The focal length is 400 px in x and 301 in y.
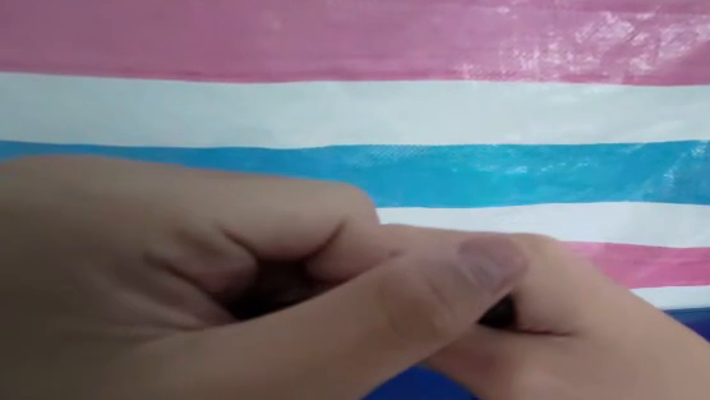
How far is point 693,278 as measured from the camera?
37.6cm

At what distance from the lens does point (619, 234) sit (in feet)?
1.238

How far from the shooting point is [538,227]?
0.406 m

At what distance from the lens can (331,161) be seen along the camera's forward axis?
0.370 m

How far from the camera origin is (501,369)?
0.230ft

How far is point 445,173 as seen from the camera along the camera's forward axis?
36.8 cm

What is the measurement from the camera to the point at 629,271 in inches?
15.08

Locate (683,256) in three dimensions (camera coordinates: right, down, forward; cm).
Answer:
(34.5, 6.7, 36.1)

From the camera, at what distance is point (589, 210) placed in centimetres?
38.5

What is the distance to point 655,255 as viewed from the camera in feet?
1.213
